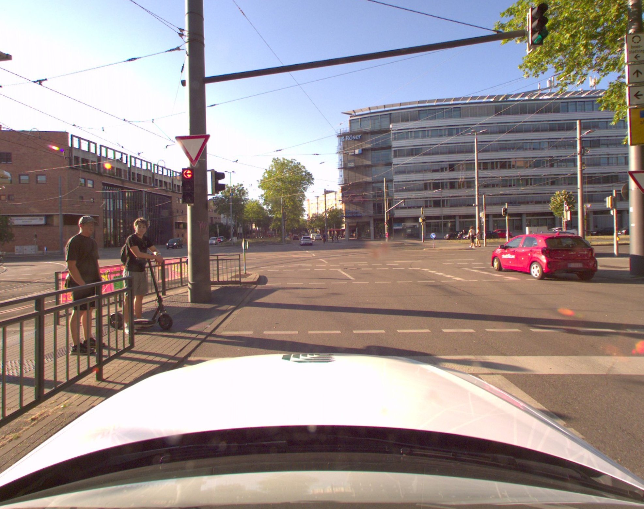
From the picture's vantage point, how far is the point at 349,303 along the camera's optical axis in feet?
23.7

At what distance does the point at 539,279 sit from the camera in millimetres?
10550

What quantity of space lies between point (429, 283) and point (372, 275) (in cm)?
237

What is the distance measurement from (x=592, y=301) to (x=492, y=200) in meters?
58.3

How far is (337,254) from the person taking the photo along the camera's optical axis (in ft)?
81.8

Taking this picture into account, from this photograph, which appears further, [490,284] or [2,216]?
[2,216]

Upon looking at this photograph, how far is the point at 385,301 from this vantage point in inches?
291

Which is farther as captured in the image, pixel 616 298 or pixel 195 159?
pixel 616 298

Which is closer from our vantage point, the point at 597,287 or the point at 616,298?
the point at 616,298

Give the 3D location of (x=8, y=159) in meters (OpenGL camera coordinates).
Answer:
(-51.53, 15.40, -48.05)

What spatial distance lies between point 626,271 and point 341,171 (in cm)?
5459

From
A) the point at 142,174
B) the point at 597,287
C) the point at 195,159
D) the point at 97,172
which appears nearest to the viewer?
the point at 195,159

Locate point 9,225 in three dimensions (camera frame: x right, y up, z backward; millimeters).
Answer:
(-55259, 4941, -52412)

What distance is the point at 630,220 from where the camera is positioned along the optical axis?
61144 millimetres

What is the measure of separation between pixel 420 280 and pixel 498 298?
2869mm

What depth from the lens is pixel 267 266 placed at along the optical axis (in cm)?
1641

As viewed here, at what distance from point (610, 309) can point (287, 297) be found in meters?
6.54

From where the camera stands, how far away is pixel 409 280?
10529 mm

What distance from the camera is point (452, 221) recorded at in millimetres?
60984

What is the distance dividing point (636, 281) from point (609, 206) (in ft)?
31.3

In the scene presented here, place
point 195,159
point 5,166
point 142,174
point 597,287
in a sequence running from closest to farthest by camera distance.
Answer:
1. point 195,159
2. point 597,287
3. point 5,166
4. point 142,174

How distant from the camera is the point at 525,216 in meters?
59.8

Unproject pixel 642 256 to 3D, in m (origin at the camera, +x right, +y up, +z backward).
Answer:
(16.12, -0.04, -17.07)
